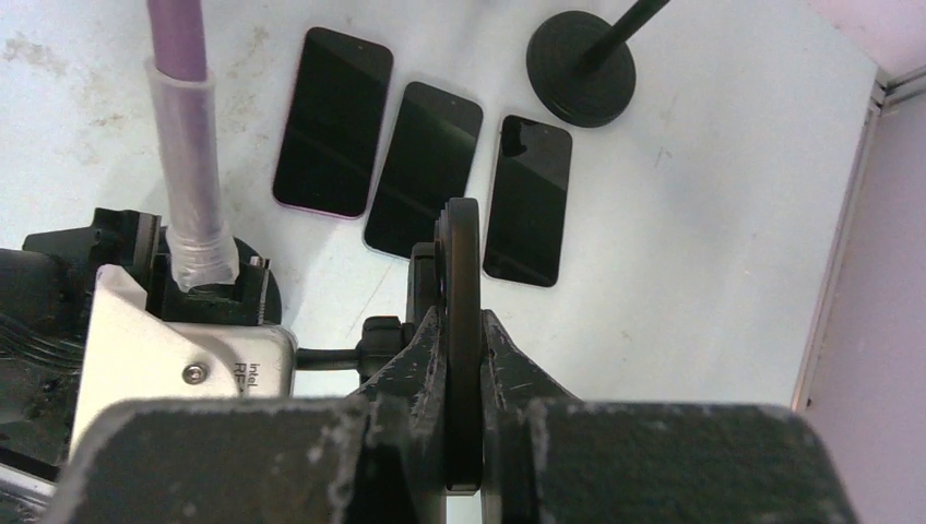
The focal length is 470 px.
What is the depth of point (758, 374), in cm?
47.1
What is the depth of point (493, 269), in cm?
38.9
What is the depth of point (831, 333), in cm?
55.6
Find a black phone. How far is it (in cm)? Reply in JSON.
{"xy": [435, 135], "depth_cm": 38.7}
